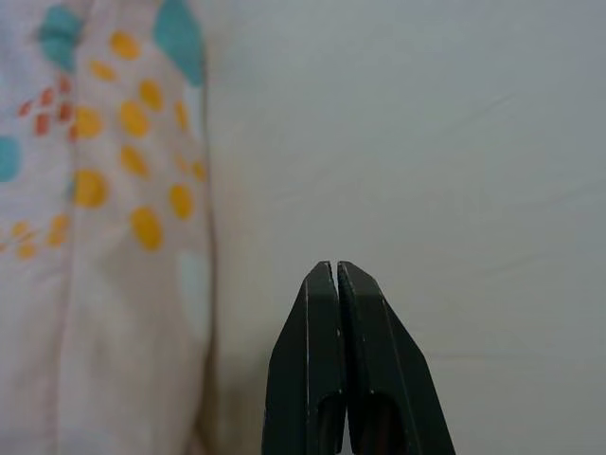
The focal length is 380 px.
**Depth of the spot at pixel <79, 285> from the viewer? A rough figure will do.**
About 12 cm

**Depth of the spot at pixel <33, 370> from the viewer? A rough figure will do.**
About 11 cm

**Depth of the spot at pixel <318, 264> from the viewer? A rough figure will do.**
About 10 cm

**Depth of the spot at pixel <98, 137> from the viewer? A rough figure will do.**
About 16 cm

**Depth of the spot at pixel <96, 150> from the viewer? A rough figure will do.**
About 16 cm

